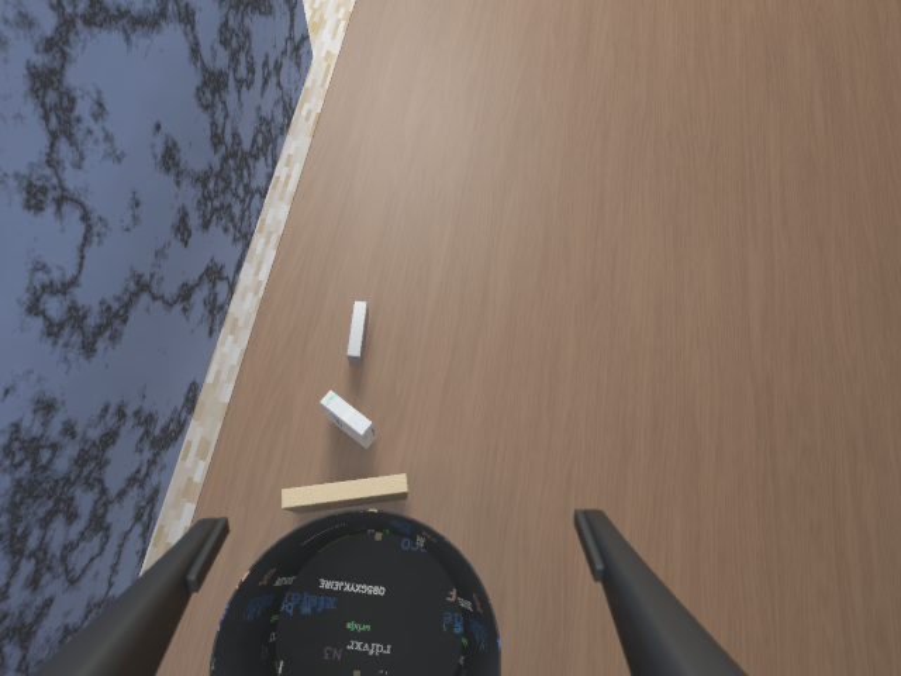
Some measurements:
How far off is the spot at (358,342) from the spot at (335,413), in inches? 4 inches
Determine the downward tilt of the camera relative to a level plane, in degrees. 69 degrees
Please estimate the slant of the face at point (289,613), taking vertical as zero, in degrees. 89 degrees
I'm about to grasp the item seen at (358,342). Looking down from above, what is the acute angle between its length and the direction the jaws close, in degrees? 85 degrees
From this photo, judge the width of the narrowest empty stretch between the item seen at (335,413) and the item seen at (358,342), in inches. 2 inches
